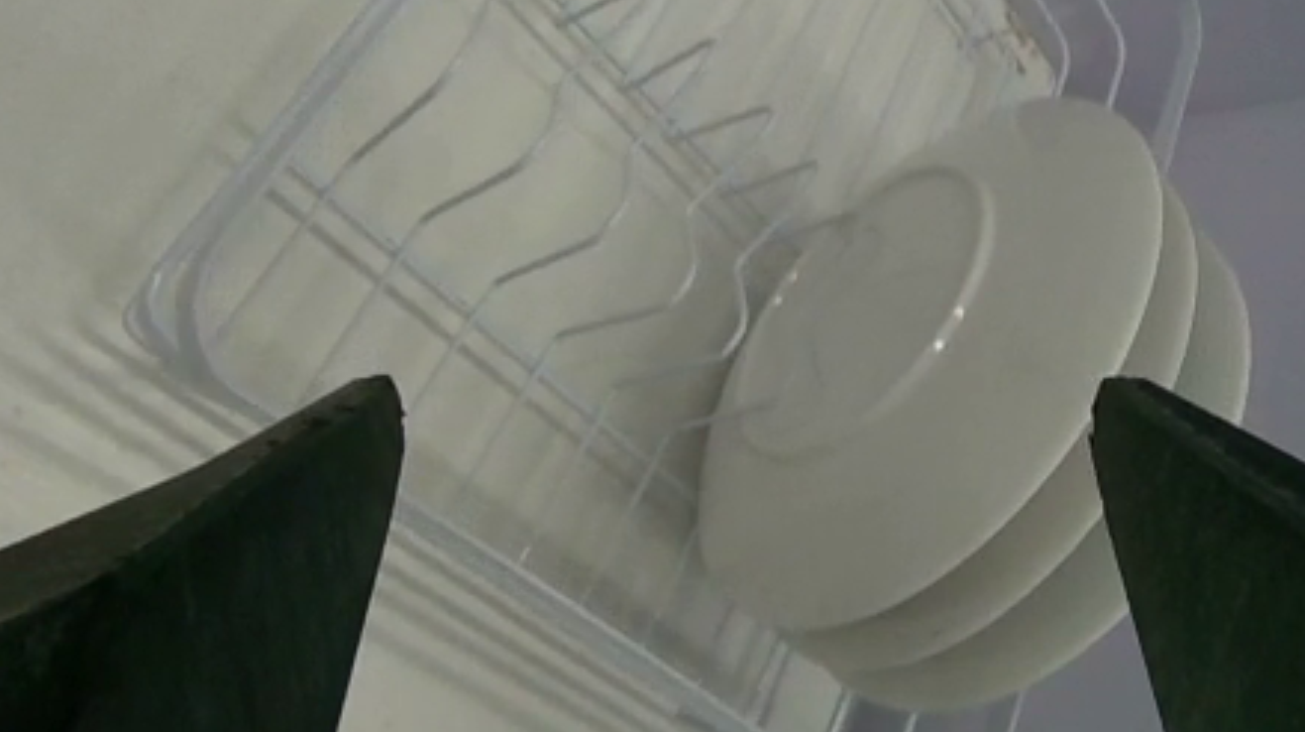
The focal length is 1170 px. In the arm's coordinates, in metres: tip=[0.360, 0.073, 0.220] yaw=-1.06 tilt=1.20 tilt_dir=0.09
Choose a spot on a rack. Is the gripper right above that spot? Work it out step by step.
Rack: at (542, 66)
Where the gripper would land: (118, 423)
Error right in the picture ≈ 0.129 m
Error up in the picture ≈ 0.125 m
Picture right, in the arm's axes = (cos(yaw), sin(yaw)) = (cos(-1.06), sin(-1.06)) = (0.489, -0.872)
Picture up, in the arm's axes = (-sin(yaw), cos(yaw)) = (0.872, 0.489)
Move = error right × picture right + error up × picture up = 0.129 × (0.489, -0.872) + 0.125 × (0.872, 0.489) = (0.172, -0.051) m
New position = tip + move = (0.360, 0.073) + (0.172, -0.051) = (0.532, 0.022) m
Length of the move = √(0.172² + (-0.051)²) = 0.179 m
Lined up (within 0.02 m)? 0.179 ≥ 0.02, so no
